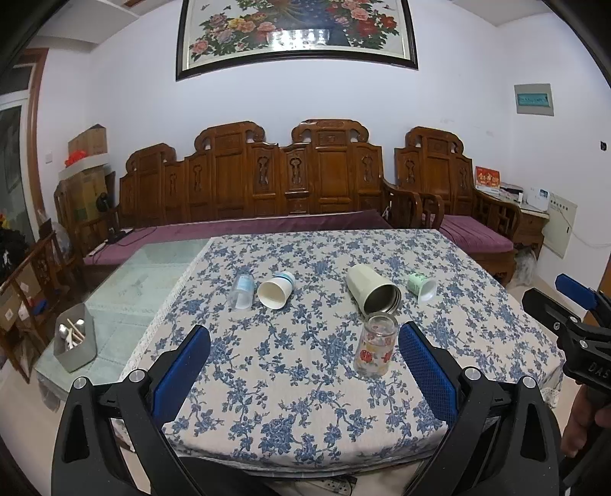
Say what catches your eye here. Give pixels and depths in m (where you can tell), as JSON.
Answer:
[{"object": "cream steel-lined tumbler", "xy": [372, 288], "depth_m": 0.445}, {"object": "flowered tablecloth", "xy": [306, 401], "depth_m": 0.322}, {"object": "small green cup", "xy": [422, 286], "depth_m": 0.504}, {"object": "white paper cup", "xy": [276, 290], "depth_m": 0.516}, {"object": "clear plastic cup", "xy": [243, 292]}, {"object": "bare green glass tabletop", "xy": [126, 305]}]

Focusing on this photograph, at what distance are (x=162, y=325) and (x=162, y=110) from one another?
68.84 inches

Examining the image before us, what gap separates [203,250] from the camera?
0.834m

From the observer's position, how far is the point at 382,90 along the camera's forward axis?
1286 millimetres

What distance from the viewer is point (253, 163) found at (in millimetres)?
1480

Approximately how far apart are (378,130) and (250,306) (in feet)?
4.935

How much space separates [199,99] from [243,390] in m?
1.827

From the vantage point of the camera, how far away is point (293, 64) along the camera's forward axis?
3.984 feet

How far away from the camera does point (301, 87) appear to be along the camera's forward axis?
1299 millimetres

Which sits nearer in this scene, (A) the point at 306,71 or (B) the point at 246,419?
(B) the point at 246,419

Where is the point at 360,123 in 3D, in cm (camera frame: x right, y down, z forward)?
(37.7, -93.5, 138.8)

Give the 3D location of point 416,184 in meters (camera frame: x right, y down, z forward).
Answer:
(0.807, -0.544, 1.503)

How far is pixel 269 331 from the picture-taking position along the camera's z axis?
465mm

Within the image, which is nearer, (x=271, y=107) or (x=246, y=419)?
(x=246, y=419)

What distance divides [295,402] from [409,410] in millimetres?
183

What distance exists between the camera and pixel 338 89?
1303 mm

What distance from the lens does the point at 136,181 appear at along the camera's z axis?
148.3 centimetres

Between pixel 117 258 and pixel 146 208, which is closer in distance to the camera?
pixel 117 258
